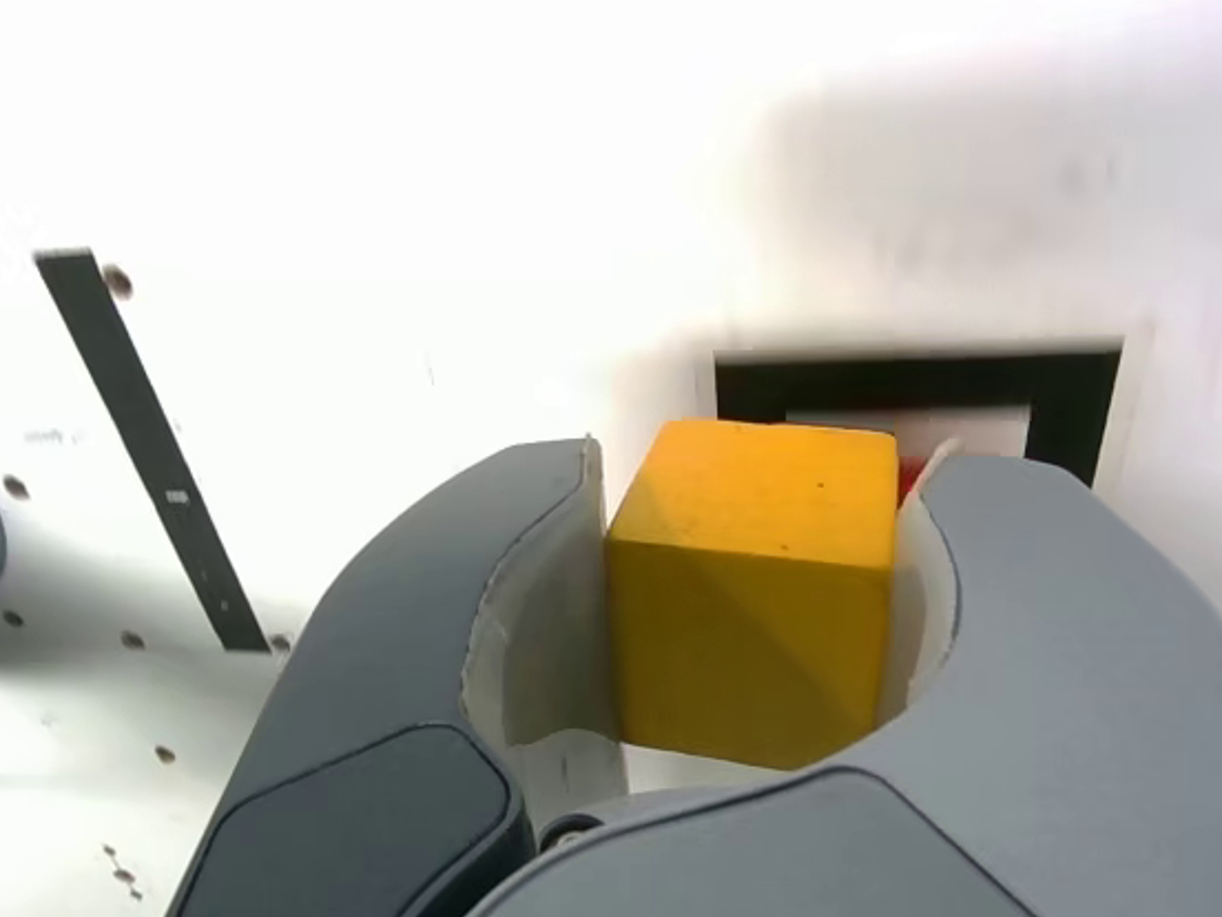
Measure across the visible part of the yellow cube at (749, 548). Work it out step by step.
True size ~ 5.3 cm
Opposite edges: (737, 760), (757, 426)
Apparent size = sqrt((757 - 737)**2 + (760 - 426)**2) = 335 px
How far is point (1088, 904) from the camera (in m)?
0.054
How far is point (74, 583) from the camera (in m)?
0.319
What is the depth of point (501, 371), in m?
0.239
